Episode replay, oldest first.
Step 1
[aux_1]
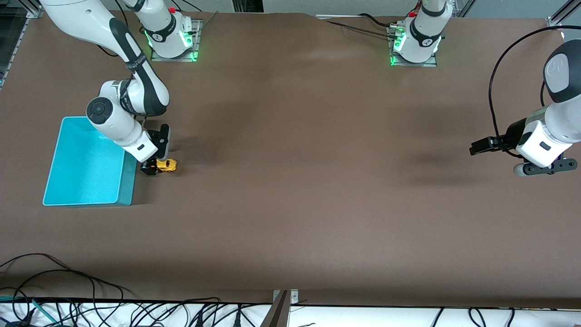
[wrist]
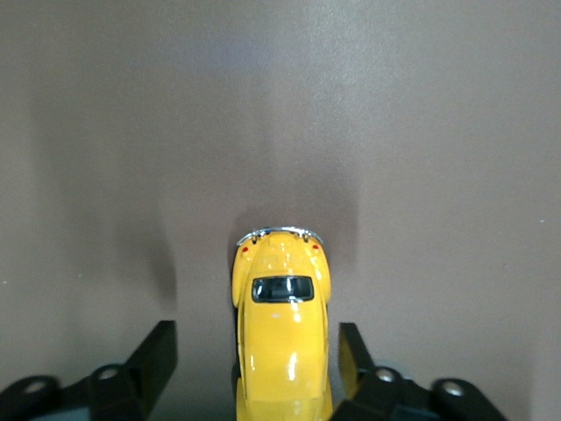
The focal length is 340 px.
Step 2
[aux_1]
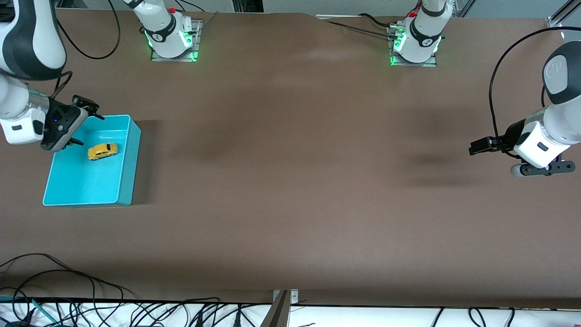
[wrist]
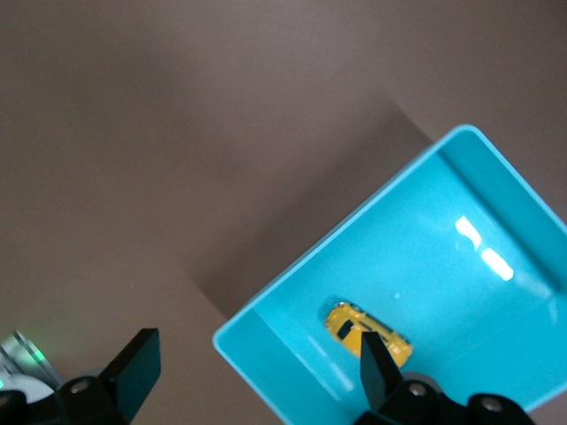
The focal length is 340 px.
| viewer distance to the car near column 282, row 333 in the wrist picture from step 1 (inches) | 6 |
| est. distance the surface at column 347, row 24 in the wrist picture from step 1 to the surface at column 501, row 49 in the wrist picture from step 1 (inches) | 3 |
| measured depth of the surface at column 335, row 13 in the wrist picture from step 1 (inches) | 6 |
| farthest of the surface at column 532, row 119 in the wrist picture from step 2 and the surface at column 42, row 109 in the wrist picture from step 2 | surface at column 42, row 109 in the wrist picture from step 2 |
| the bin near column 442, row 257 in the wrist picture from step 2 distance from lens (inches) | 16 |
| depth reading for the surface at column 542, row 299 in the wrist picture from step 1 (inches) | 7 |
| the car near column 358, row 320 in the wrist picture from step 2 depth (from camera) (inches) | 16 |
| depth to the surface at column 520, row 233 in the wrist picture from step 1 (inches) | 7 |
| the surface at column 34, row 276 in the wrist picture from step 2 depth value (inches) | 19 |
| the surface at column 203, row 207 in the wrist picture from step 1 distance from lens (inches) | 7 |
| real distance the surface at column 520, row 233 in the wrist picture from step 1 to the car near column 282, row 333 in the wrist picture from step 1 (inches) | 5 |
